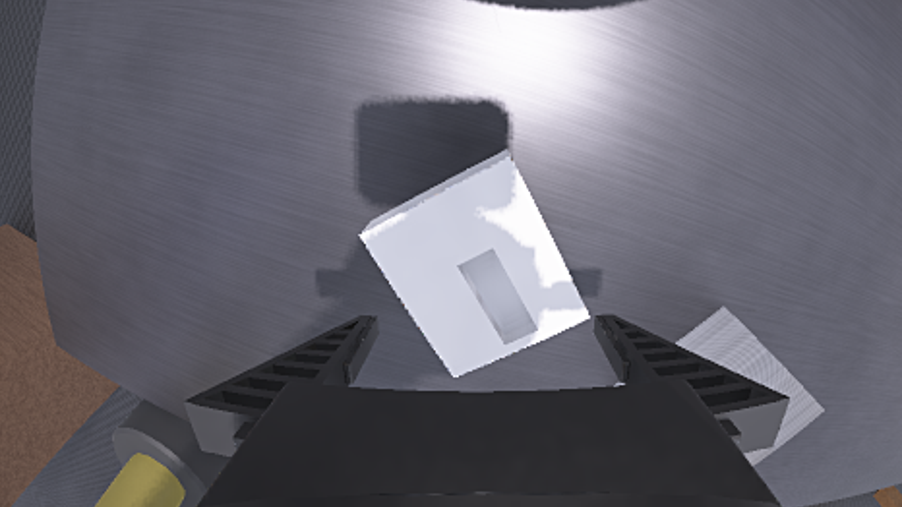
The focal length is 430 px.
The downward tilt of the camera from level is 68°.
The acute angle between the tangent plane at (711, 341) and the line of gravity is 0°.
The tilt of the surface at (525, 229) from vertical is 90°.
